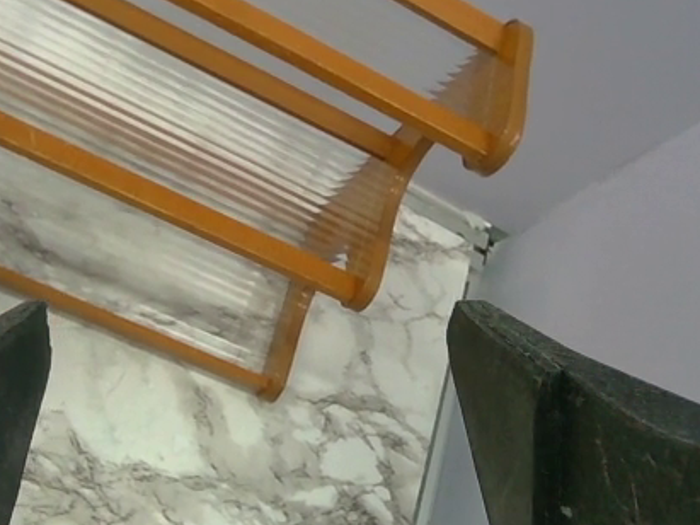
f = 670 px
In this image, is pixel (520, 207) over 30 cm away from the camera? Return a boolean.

true

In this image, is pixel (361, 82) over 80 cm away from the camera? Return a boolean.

false

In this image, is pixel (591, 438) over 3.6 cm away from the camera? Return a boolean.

true

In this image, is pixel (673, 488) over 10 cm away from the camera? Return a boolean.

false

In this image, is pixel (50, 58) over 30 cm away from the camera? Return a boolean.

true

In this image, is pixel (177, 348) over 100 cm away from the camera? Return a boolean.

false

